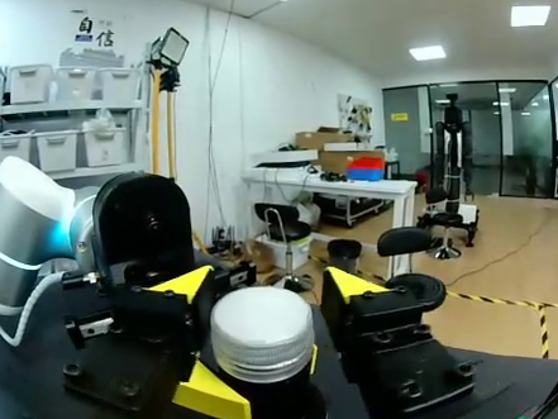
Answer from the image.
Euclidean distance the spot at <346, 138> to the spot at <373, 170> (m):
1.6
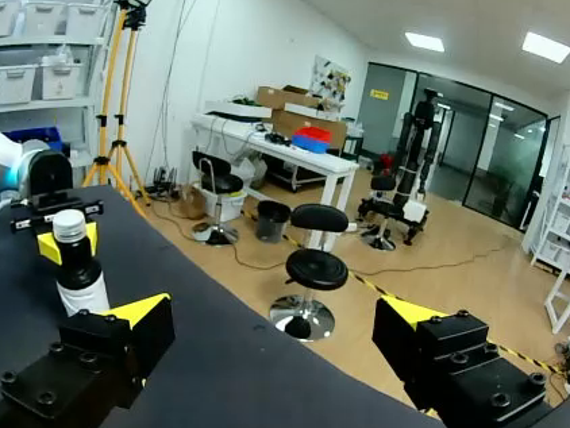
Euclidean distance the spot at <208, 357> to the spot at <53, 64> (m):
1.8
